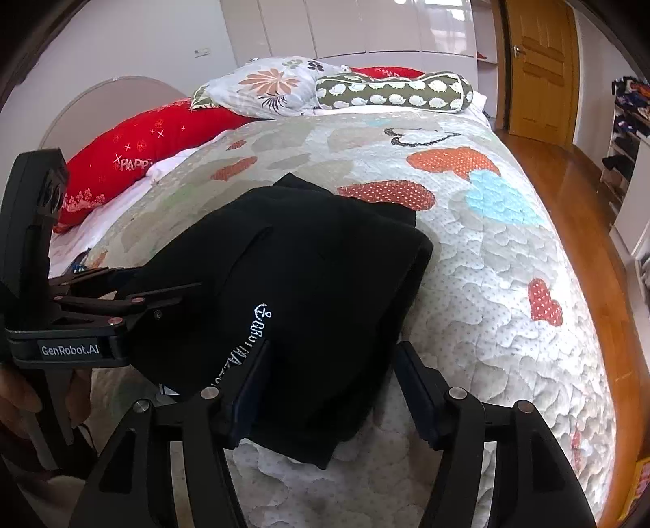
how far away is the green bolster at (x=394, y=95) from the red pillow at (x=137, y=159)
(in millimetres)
799 mm.

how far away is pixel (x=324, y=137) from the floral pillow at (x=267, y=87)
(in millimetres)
412 mm.

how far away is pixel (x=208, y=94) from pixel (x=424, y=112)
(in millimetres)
647 mm.

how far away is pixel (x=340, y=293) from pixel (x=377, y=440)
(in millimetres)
77 mm.

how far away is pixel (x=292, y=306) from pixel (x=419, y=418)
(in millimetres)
79 mm.

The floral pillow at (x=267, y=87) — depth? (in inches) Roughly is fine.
22 in.

